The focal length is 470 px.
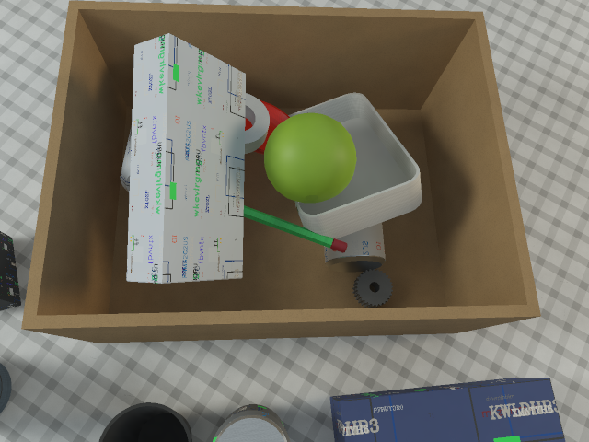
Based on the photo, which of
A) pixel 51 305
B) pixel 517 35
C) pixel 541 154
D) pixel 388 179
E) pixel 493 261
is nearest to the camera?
pixel 51 305

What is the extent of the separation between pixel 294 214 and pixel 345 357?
0.576 feet

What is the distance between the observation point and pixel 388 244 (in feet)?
1.837

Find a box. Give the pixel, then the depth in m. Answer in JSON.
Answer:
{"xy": [185, 165], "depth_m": 0.353}

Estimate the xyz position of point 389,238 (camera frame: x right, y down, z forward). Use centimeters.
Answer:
(11.5, 2.1, 56.3)

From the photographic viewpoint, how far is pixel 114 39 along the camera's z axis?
474 mm

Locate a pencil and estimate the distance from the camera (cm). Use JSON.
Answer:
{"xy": [294, 229], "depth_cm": 43.1}

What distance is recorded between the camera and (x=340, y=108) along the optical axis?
547 millimetres

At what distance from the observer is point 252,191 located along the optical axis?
569 mm

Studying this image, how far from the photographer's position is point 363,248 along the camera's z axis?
487 mm

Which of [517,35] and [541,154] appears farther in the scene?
[517,35]

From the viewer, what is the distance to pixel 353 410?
0.438m

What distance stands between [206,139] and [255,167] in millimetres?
206

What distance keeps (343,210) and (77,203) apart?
0.243 metres

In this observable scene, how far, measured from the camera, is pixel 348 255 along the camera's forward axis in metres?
0.486

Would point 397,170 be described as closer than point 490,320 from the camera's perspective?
No

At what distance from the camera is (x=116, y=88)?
0.549m

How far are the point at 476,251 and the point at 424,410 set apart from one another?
161mm

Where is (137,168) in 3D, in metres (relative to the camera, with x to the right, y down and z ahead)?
(-0.118, -0.040, 0.353)

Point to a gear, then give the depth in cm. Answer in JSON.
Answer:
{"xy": [378, 284], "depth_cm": 52.4}
